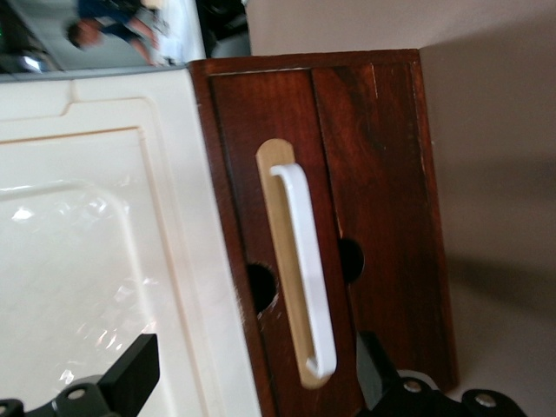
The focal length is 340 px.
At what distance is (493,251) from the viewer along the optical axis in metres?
0.275

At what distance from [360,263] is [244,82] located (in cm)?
17.6

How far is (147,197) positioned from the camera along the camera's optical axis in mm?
232

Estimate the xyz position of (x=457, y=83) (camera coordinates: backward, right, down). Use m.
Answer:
(-0.270, 0.142, -0.104)

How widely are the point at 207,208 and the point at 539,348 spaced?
275 mm

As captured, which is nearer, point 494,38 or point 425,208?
point 494,38

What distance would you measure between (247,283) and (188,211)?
71 millimetres

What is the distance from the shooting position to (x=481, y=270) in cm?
29.0

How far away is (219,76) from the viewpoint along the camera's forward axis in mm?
241

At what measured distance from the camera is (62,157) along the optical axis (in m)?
0.213

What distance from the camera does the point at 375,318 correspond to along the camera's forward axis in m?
0.303

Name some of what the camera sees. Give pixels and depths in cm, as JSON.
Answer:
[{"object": "pale wood strip", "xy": [290, 261], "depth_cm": 26.4}, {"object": "white bar handle", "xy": [304, 278], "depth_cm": 24.3}]

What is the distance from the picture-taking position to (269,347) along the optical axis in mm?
272

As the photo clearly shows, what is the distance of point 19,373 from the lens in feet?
0.708

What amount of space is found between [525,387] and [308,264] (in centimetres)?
21.4

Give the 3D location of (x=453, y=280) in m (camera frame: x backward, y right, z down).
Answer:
(-0.323, 0.166, 0.064)

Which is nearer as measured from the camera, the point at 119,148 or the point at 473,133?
the point at 119,148

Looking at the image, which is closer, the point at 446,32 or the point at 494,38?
the point at 494,38
